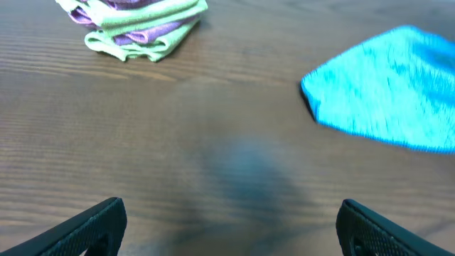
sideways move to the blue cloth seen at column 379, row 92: 21.2 cm to the right
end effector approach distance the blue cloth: 24.2 cm
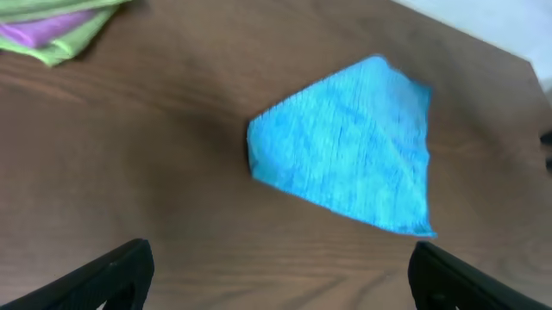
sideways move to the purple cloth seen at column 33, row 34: 20.2 cm to the left
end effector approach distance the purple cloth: 17.8 cm
